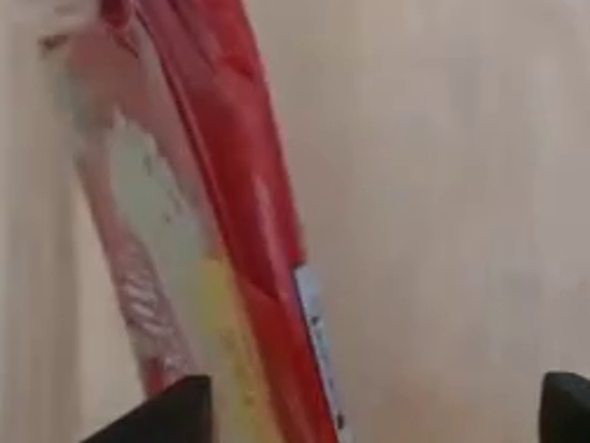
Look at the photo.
Prompt: Along the viewing direction, how far away is the surface at column 272, row 162 (millimeters)?
Response: approximately 111 mm

Prompt: Along the viewing direction, how far away is the surface at column 347, row 195 (millimeters)?
Response: approximately 231 mm

Prompt: Along the viewing direction, how far away is the surface at column 186, row 116 (millimeters)?
Response: approximately 111 mm

Prompt: Along the viewing direction, how far away is the surface at column 268, row 57 (millimeters)?
Response: approximately 243 mm

Prompt: Along the viewing direction, how far away is the surface at column 36, row 247 (millimeters)?
Response: approximately 242 mm

